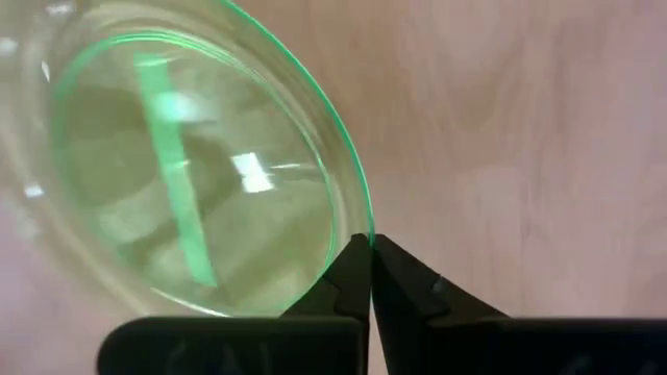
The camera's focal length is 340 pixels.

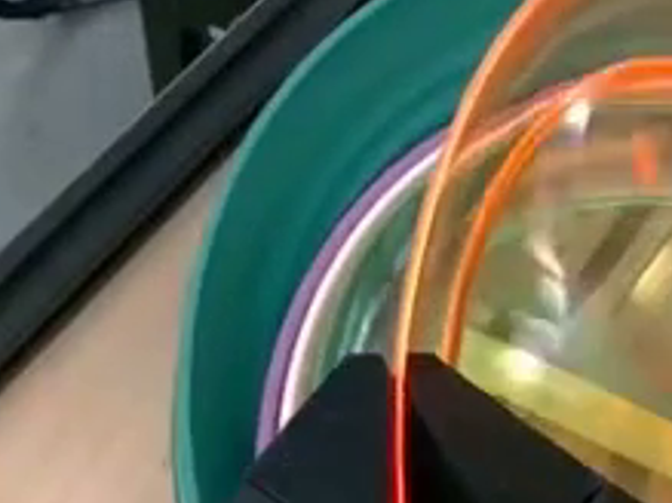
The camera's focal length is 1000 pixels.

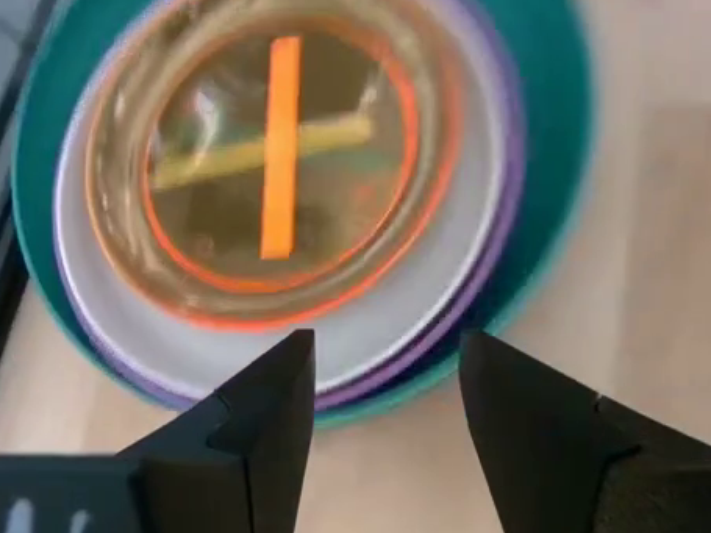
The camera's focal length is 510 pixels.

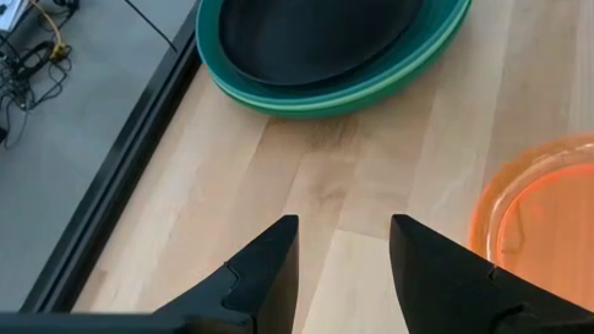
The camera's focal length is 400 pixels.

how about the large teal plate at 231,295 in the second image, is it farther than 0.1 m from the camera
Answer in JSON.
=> {"result": true}
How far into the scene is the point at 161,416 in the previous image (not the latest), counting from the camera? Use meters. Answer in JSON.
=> {"result_m": 0.239}
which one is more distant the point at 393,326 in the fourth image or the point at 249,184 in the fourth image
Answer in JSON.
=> {"result": "point at 249,184 in the fourth image"}
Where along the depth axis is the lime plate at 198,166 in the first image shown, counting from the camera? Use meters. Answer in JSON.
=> {"result_m": 0.141}
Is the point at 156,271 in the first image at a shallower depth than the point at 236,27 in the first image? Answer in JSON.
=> {"result": false}
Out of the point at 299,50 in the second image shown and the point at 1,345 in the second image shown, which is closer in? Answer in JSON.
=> {"result": "point at 1,345 in the second image shown"}
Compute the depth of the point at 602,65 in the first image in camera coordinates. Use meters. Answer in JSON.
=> {"result_m": 0.113}
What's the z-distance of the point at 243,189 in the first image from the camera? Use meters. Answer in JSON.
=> {"result_m": 0.144}
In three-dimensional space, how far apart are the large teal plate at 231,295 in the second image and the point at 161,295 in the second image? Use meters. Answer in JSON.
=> {"result_m": 0.062}
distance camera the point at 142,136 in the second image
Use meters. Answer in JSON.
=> {"result_m": 0.274}
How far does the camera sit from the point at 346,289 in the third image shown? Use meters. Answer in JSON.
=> {"result_m": 0.179}
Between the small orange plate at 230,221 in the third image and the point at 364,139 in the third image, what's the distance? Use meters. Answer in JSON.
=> {"result_m": 0.063}
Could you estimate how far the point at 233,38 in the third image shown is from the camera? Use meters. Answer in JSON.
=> {"result_m": 0.219}
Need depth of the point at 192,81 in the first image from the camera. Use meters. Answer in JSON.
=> {"result_m": 0.127}
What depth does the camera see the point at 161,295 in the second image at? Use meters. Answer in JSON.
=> {"result_m": 0.269}
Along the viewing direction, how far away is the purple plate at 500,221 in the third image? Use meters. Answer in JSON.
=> {"result_m": 0.171}
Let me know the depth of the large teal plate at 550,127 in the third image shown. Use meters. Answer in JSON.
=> {"result_m": 0.192}
